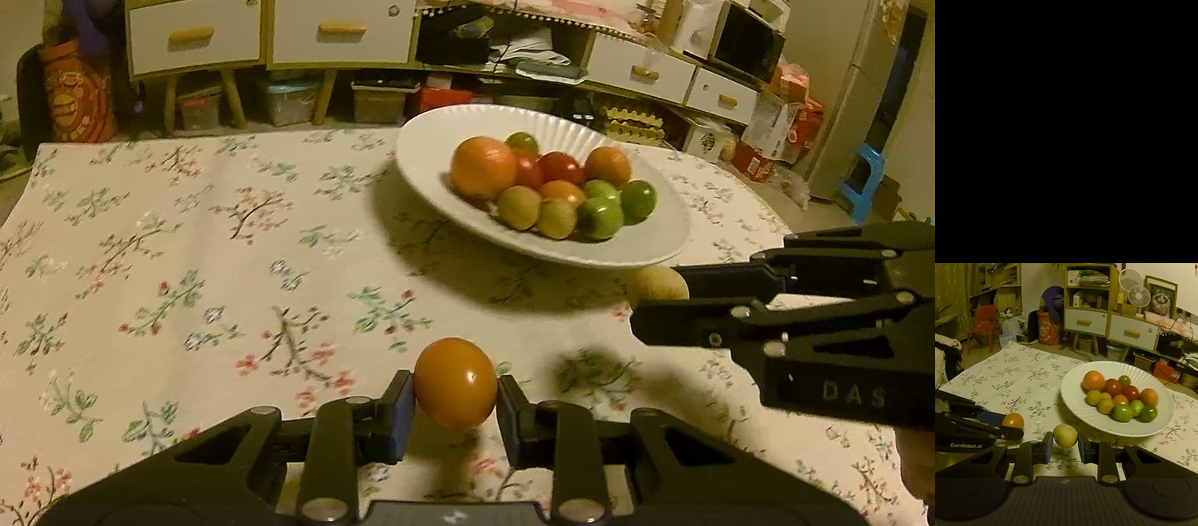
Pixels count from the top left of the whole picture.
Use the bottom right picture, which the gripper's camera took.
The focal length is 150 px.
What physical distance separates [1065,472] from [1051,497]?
142mm

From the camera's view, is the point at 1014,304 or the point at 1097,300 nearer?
the point at 1097,300

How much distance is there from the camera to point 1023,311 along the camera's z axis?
1602 millimetres

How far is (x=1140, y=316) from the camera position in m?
0.927

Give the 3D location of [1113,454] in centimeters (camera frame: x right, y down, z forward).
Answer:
(2.6, 3.4, 7.7)

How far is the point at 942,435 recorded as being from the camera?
0.291 feet

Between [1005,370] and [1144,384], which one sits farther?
[1005,370]

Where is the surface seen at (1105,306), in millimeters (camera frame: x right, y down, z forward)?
(314, -711, 1041)

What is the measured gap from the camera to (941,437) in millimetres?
88

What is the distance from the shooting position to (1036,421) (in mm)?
244

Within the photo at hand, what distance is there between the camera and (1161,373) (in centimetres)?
98.3

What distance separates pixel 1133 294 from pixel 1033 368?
1070 millimetres

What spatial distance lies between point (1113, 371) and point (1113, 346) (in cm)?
91.6

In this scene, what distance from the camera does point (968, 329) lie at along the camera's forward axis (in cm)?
171.6

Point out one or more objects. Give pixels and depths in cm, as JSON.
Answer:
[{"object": "tan fruit", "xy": [1065, 435], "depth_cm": 13.6}]

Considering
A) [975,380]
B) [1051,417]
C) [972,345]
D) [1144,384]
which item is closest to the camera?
[1051,417]

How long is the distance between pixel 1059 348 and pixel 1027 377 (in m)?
1.106

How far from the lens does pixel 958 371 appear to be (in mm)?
499
